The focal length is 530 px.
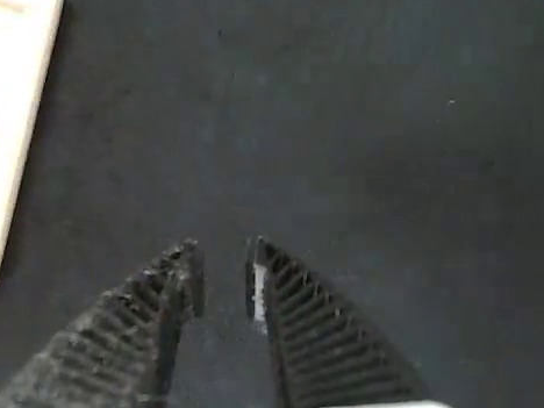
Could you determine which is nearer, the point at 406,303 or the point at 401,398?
the point at 401,398

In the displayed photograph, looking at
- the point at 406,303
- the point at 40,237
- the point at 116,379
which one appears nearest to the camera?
the point at 116,379

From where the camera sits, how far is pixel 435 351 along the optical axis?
0.235 metres

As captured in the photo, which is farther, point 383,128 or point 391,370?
point 383,128

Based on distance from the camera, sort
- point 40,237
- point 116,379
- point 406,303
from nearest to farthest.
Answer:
1. point 116,379
2. point 40,237
3. point 406,303

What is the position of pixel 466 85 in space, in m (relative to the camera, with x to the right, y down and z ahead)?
(0.079, -0.049, 0.223)

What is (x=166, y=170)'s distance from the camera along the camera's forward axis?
205mm

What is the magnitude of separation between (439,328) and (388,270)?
0.113ft

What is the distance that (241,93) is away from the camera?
20.7 cm

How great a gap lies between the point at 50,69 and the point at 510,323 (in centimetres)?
21.7

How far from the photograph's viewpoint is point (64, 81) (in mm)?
194

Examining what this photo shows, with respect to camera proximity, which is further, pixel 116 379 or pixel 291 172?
pixel 291 172

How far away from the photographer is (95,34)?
194 millimetres

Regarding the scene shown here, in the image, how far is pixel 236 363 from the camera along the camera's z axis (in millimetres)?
220

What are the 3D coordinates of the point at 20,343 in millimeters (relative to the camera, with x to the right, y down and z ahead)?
(-99, 55, 203)

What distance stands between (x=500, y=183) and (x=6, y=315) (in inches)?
8.18

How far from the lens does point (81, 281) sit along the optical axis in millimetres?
204

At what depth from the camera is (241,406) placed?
223mm

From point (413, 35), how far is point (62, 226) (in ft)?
0.521

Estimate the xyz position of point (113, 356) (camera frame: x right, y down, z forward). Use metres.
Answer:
(-0.027, 0.026, 0.090)

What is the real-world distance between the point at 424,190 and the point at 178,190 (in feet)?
0.334

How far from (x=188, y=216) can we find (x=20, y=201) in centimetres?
6.5

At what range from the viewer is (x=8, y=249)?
198 millimetres
